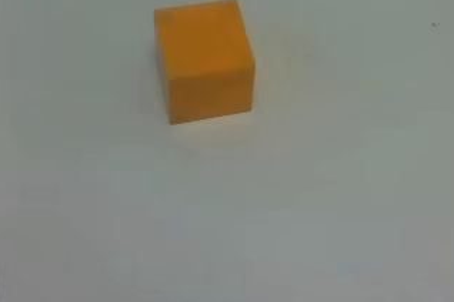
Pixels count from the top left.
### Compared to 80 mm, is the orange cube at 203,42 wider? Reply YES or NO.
NO.

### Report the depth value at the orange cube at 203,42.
38.8 cm.

